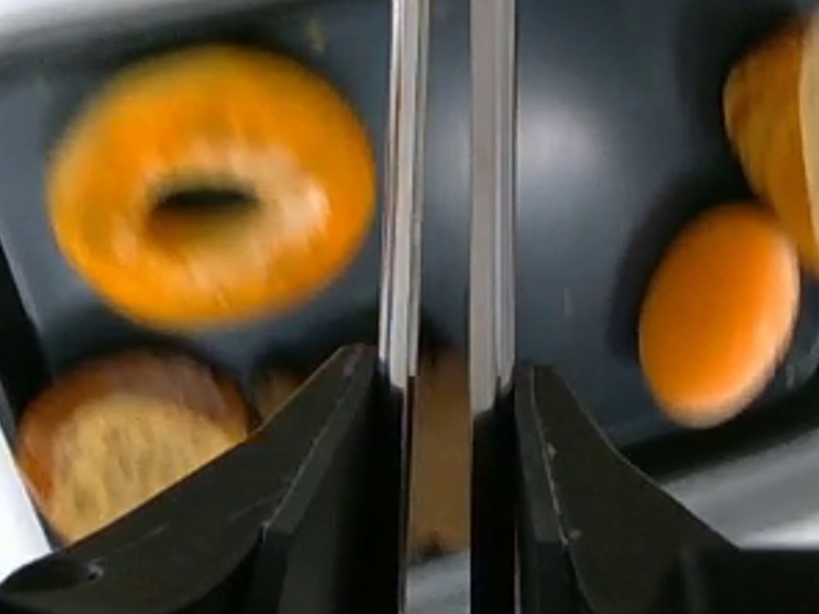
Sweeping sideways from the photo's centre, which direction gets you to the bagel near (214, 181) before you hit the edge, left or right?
left
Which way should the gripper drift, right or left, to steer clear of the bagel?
right
